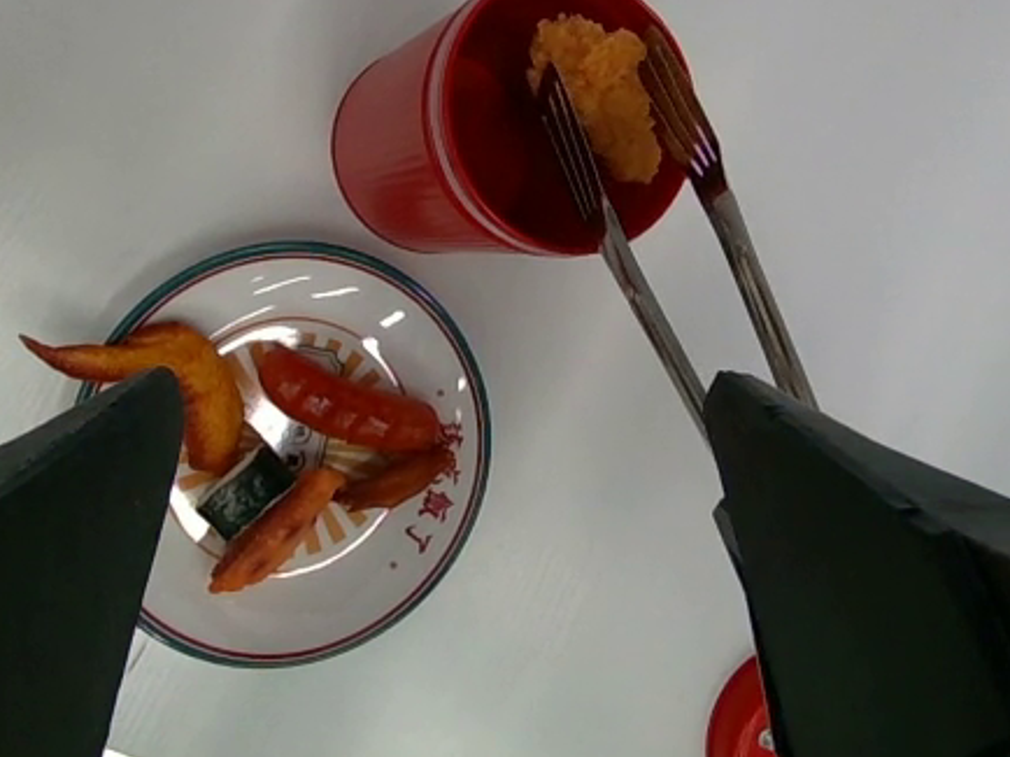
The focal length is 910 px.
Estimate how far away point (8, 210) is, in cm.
39.4
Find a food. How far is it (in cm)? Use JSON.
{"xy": [594, 61], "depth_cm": 33.2}
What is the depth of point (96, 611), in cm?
11.2
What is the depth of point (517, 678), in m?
0.495
